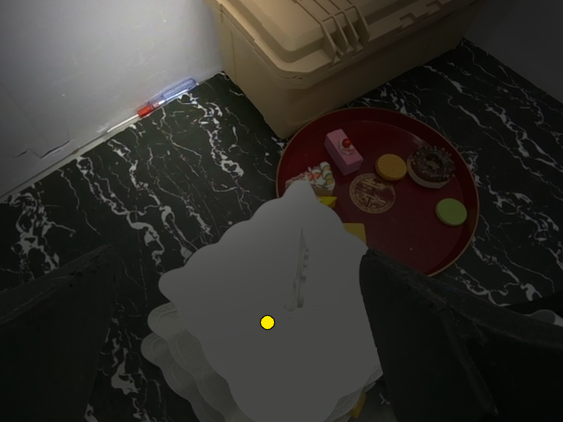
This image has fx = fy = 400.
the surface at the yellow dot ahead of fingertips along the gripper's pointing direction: 4 cm
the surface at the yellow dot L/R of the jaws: right
